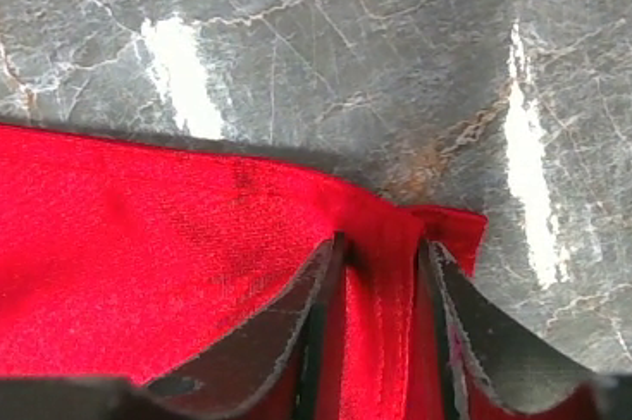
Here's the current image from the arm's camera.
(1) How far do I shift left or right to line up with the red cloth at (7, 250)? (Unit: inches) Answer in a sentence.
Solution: The lateral move that lines the hand up with the red cloth at (7, 250) is 3.5 in left.
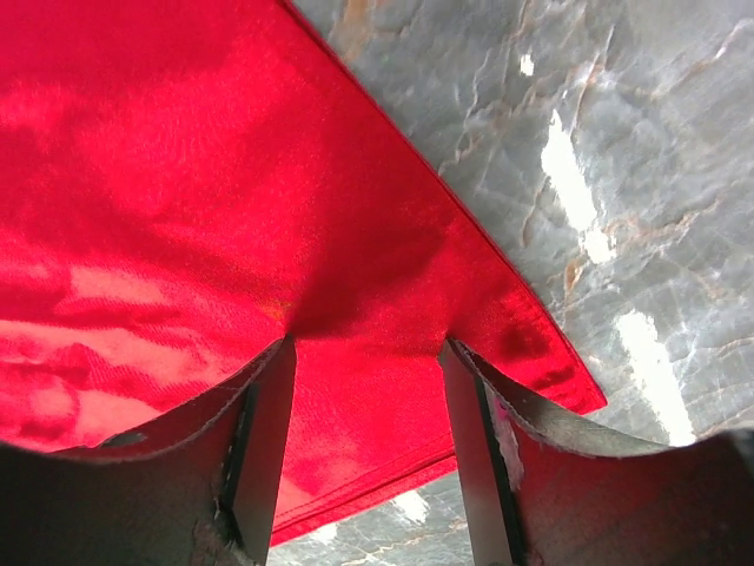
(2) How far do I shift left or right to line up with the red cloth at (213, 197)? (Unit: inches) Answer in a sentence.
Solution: The lateral move that lines the hand up with the red cloth at (213, 197) is 1.8 in left.
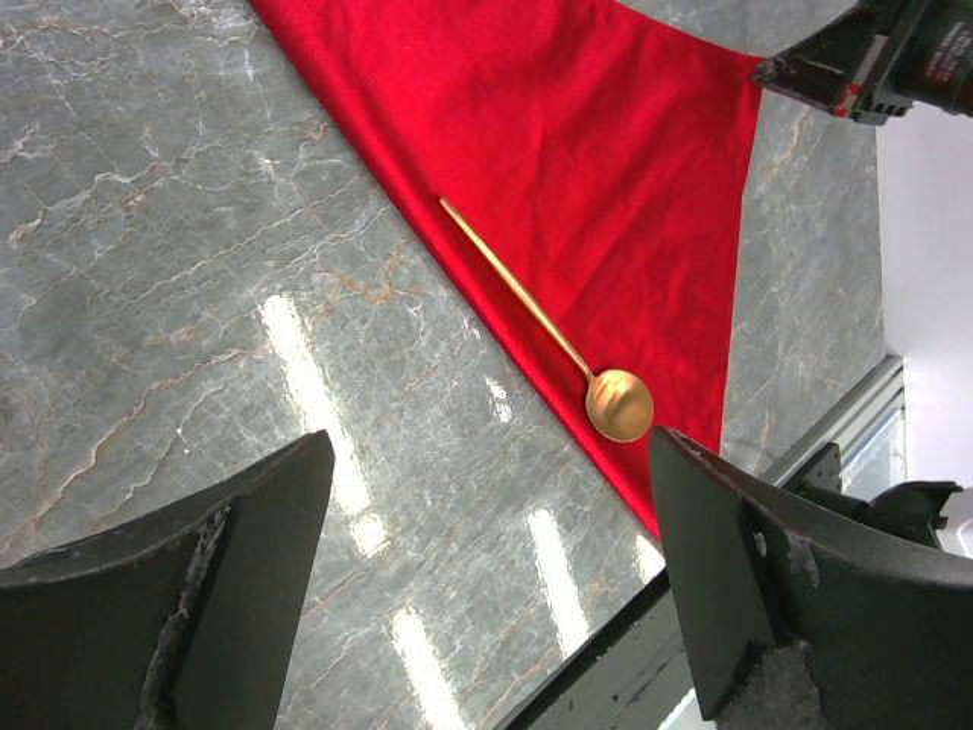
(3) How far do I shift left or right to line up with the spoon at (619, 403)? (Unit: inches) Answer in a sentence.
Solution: The lateral move that lines the hand up with the spoon at (619, 403) is 3.4 in right.
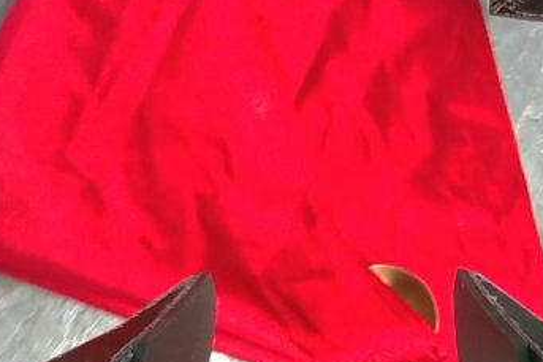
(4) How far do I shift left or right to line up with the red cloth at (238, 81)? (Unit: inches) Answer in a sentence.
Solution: The lateral move that lines the hand up with the red cloth at (238, 81) is 1.6 in left.
